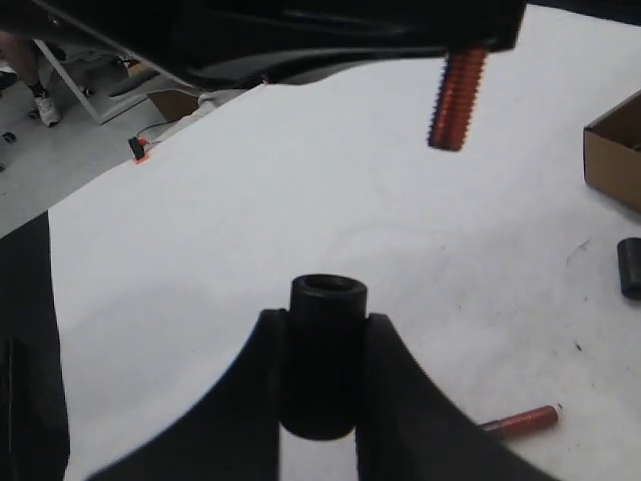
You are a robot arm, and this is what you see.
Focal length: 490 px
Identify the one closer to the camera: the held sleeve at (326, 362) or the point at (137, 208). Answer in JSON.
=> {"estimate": "held sleeve at (326, 362)"}
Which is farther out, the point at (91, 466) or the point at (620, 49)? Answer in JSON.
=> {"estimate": "point at (620, 49)"}
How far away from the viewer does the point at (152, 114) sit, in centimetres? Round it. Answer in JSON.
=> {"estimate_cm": 293}
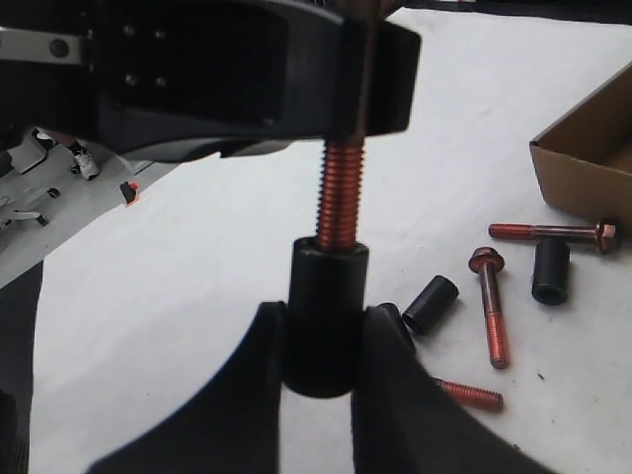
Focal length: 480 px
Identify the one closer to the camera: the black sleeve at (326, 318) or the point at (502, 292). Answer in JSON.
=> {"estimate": "black sleeve at (326, 318)"}
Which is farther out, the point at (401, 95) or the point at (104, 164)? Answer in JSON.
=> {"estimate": "point at (104, 164)"}
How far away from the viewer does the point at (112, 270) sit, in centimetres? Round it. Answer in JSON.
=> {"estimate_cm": 53}
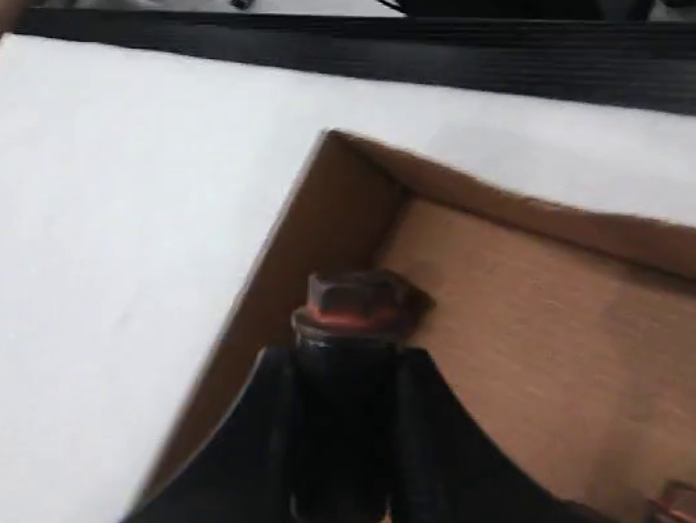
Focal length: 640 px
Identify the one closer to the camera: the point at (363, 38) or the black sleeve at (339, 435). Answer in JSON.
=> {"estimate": "black sleeve at (339, 435)"}
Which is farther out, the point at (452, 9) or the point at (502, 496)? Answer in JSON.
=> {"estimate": "point at (452, 9)"}
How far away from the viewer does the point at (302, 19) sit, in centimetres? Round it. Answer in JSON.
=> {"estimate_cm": 33}
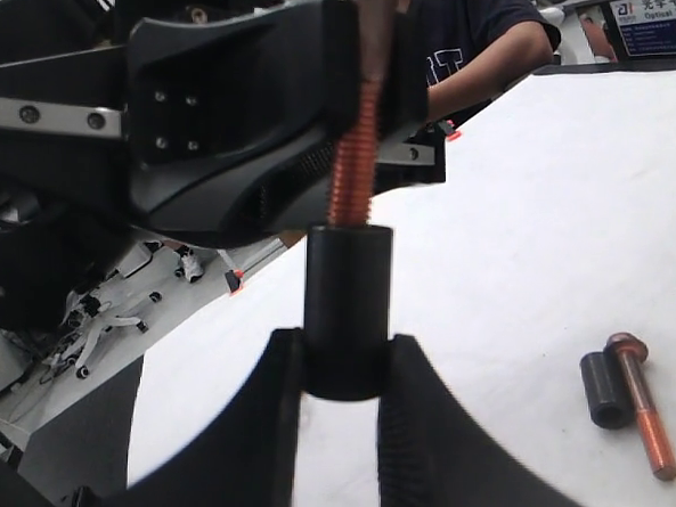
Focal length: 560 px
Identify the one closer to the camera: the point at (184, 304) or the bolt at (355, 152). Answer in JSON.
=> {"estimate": "bolt at (355, 152)"}
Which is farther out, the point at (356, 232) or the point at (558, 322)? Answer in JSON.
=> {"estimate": "point at (558, 322)"}
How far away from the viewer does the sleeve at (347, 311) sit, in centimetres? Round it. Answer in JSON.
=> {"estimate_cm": 12}
